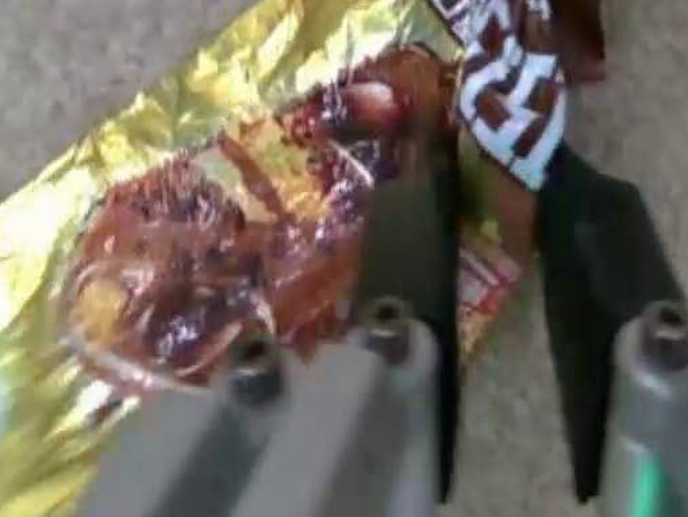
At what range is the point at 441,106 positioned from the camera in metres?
0.118

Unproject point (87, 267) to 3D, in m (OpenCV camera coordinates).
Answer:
(-0.051, 0.001, 0.145)

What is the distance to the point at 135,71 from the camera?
0.455ft

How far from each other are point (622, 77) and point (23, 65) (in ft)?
0.400

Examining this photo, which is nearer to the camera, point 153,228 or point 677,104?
point 677,104

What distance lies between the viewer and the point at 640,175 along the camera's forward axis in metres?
0.107

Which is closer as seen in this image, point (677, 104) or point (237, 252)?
point (677, 104)

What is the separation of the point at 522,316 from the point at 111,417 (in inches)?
3.30

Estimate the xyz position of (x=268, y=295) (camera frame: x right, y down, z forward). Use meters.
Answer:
(-0.014, 0.005, 0.132)

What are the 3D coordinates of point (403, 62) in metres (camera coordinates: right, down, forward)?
(0.011, -0.027, 0.120)

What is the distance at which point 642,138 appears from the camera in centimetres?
10.6

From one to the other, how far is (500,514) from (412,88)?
61mm

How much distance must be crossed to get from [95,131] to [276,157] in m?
0.040

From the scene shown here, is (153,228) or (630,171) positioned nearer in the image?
(630,171)

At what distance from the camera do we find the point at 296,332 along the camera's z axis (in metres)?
0.129

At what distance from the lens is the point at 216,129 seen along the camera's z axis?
0.133m

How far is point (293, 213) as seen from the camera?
0.129 metres

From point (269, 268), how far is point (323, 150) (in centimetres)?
2.0

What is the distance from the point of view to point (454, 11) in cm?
11.5

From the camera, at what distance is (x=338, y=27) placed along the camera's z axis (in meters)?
0.124

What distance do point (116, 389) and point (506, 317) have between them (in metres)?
0.079
